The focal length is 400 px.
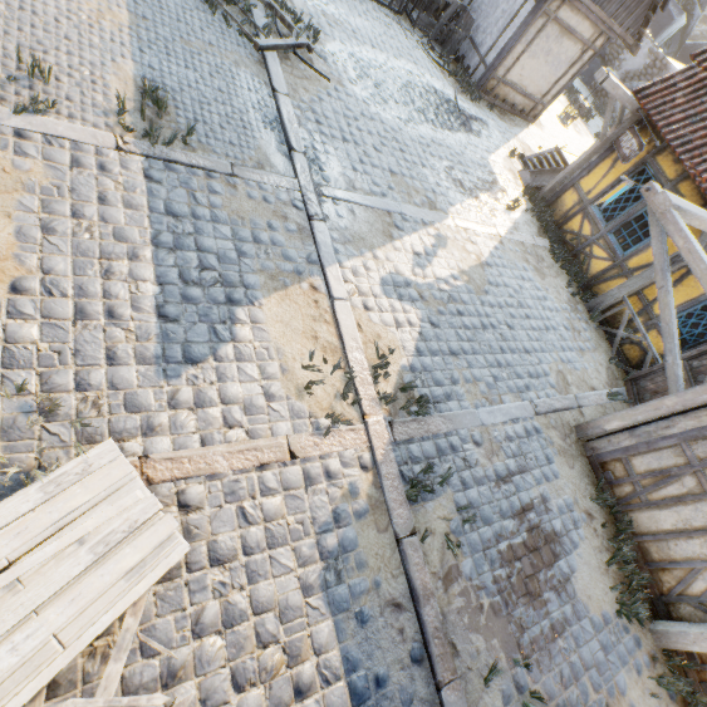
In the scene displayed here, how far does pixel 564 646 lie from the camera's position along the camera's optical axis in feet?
16.5

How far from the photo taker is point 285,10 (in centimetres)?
865

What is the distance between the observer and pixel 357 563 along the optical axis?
422 cm

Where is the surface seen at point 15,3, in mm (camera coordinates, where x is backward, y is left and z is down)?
(-5343, 4362, -4524)

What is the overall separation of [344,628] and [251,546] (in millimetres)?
1223

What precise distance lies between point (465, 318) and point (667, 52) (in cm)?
3170

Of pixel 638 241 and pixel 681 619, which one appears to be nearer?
pixel 681 619

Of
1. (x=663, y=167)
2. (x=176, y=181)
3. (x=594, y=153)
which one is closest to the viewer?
(x=176, y=181)

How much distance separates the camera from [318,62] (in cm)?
851

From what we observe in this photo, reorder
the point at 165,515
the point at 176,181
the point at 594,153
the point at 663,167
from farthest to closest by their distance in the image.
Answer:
the point at 594,153, the point at 663,167, the point at 176,181, the point at 165,515

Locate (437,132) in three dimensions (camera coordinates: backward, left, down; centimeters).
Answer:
(-990, -207, -540)

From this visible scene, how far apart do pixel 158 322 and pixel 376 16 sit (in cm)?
1152

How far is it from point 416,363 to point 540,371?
3033 mm

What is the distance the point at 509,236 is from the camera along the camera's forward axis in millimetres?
9325

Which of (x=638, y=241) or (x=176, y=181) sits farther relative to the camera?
(x=638, y=241)

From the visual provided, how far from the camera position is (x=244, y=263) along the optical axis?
525 centimetres

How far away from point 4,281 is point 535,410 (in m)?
7.31

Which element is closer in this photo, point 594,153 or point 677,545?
point 677,545

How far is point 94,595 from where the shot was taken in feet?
9.85

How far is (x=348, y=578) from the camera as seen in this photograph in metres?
4.10

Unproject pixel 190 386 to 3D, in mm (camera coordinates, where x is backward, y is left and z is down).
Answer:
(-4200, 1695, 343)

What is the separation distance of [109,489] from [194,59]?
6.71 meters

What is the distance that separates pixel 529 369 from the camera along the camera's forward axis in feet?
24.2
